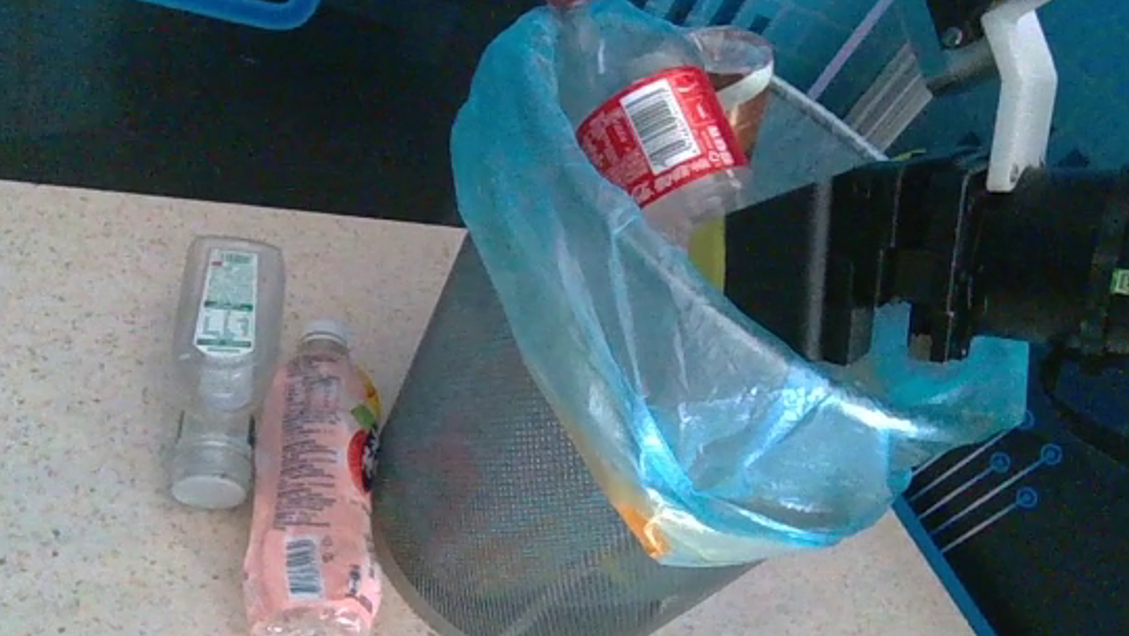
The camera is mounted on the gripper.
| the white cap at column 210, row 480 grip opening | 1.6 inches |
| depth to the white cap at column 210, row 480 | 16.8 inches |
